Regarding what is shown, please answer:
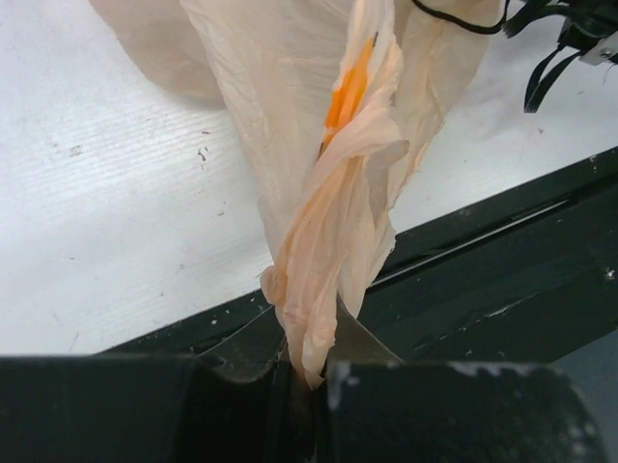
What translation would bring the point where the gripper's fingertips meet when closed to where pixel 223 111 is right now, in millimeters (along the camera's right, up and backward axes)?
(-63, 105, -155)

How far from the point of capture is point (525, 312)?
0.361 meters

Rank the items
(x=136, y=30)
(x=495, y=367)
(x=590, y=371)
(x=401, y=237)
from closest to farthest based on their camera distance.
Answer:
(x=495, y=367) → (x=136, y=30) → (x=401, y=237) → (x=590, y=371)

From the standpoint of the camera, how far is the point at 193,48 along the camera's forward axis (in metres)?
0.286

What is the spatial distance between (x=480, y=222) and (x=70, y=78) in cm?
32.6

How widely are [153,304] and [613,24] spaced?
0.329 metres

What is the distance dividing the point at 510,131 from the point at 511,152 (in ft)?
0.058

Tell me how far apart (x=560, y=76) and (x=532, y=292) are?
188 millimetres

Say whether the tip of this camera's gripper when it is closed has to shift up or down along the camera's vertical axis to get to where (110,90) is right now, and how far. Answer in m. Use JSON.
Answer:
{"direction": "up", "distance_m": 0.115}

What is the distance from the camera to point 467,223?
1.137 ft

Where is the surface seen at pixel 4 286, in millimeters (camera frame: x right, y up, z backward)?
(-209, -38, -295)

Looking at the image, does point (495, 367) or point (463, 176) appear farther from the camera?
point (463, 176)

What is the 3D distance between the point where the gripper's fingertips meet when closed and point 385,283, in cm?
20.3

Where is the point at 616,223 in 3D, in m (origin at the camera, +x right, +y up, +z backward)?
(0.284, 0.008, -0.368)

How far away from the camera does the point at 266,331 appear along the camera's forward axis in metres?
0.093

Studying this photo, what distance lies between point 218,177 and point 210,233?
42mm

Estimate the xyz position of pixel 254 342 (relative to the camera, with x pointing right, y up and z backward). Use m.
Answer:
(-0.011, -0.023, -0.085)

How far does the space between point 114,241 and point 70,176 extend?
5.3 centimetres

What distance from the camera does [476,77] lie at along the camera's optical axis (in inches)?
13.06

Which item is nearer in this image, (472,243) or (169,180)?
(169,180)

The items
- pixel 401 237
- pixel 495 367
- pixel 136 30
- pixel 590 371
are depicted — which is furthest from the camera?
pixel 590 371

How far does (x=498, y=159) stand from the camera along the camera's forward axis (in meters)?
0.344

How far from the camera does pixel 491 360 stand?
0.359 metres

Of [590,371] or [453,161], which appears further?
[590,371]

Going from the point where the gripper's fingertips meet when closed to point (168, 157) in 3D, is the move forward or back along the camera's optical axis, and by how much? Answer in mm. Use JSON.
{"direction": "forward", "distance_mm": 153}

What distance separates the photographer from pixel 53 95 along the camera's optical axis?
0.939 ft

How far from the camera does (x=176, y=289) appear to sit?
0.314 meters
